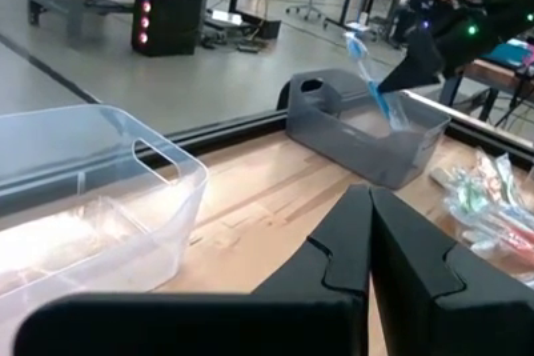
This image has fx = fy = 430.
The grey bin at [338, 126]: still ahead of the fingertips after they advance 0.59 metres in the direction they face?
nope
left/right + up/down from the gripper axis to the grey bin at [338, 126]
0.002 metres right, then 0.113 metres down
